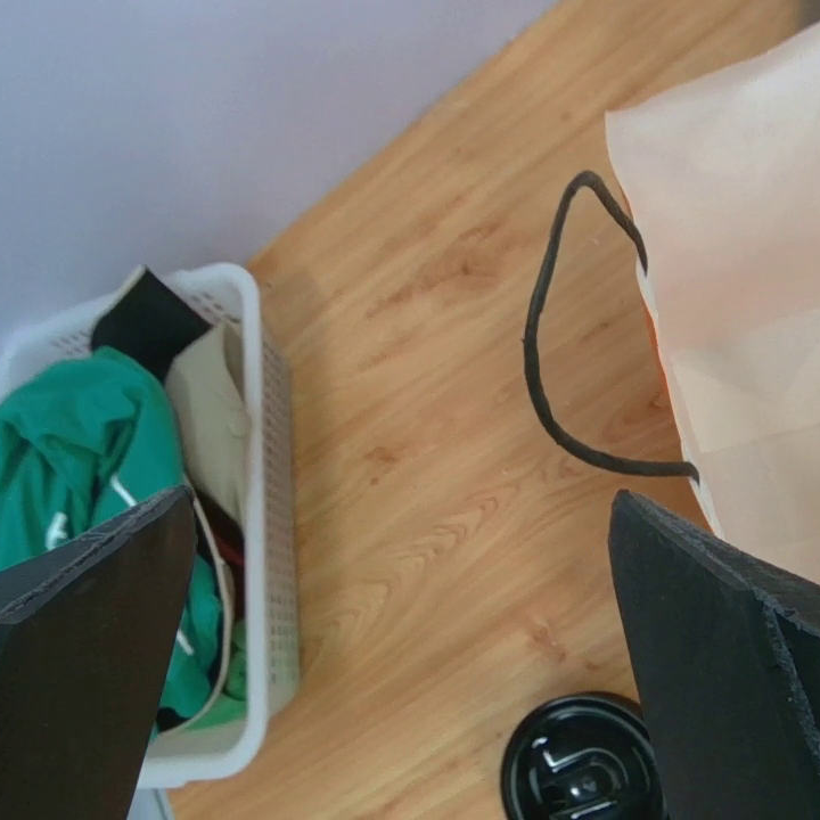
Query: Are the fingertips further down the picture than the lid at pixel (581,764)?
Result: no
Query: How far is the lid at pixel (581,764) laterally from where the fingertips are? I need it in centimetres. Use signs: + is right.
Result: 9.4
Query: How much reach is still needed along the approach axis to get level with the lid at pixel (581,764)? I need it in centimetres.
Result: 2.8
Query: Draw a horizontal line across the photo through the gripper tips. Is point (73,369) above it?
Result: yes
